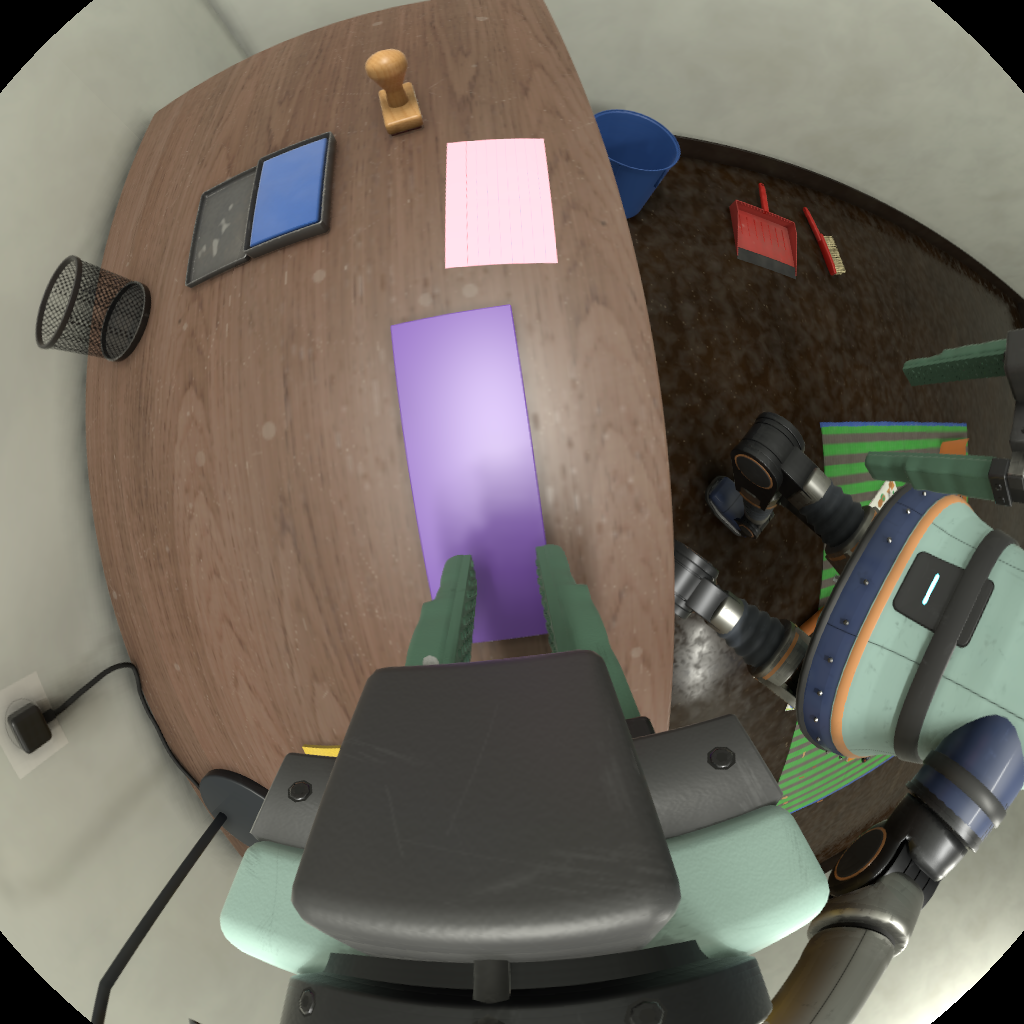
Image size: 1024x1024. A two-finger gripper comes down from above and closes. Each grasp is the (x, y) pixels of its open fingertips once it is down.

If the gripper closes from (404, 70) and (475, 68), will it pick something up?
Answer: No

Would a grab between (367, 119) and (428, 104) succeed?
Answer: No

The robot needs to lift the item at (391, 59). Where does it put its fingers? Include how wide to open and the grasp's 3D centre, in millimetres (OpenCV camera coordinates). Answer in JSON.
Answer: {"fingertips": [[359, 89], [424, 70]], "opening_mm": 52, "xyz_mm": [-92, -331, 164]}

